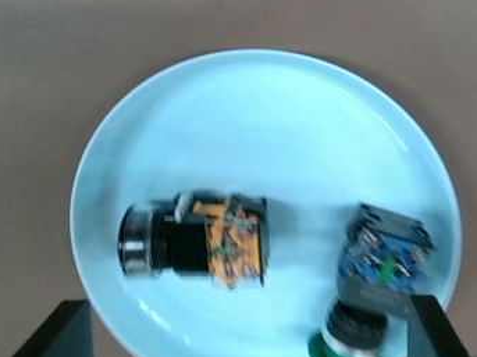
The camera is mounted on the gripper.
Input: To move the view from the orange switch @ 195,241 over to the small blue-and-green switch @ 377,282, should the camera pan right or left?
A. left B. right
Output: B
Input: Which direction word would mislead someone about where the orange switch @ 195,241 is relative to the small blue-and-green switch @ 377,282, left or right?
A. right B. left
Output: A
